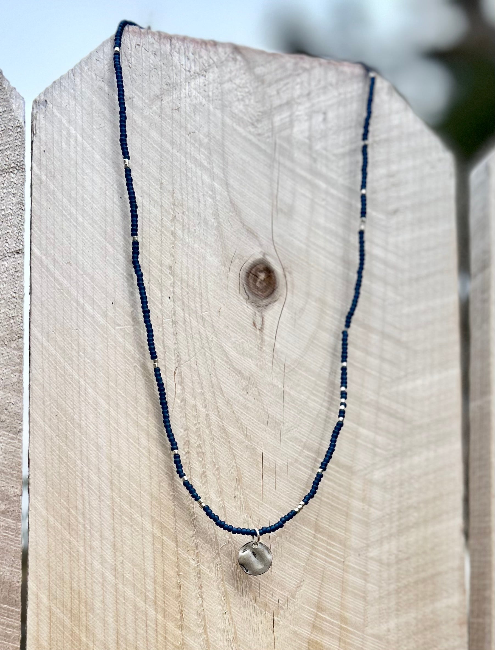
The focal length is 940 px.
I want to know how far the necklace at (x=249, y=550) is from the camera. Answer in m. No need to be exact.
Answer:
0.31 m
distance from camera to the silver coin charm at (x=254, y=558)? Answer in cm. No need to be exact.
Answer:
31 cm
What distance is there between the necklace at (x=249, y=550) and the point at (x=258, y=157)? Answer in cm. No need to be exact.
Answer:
13 cm
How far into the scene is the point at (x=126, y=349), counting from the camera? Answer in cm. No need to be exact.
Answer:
31 cm
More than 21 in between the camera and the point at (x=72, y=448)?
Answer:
nope
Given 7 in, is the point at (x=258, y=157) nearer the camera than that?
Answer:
nope
